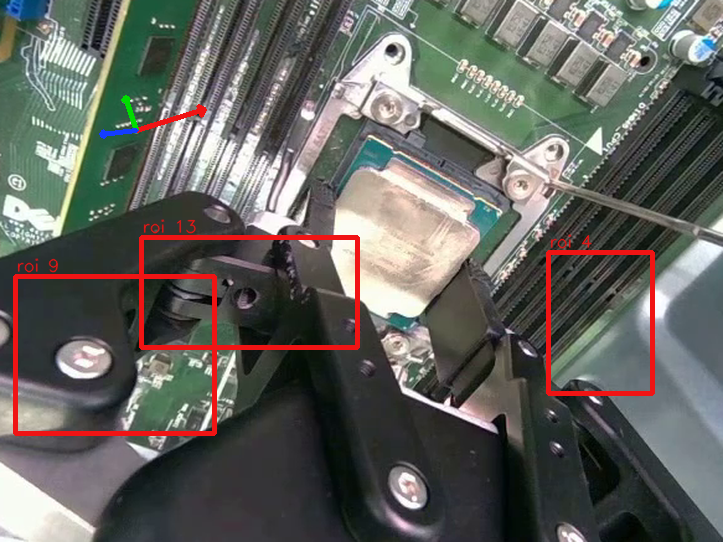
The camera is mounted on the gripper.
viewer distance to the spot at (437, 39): 131 millimetres
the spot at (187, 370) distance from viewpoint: 190 millimetres
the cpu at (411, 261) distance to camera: 148 millimetres
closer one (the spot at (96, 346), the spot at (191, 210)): the spot at (96, 346)
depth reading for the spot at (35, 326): 60 millimetres
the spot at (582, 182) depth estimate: 153 millimetres
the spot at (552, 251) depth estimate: 162 millimetres
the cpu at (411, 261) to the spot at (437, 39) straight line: 61 millimetres
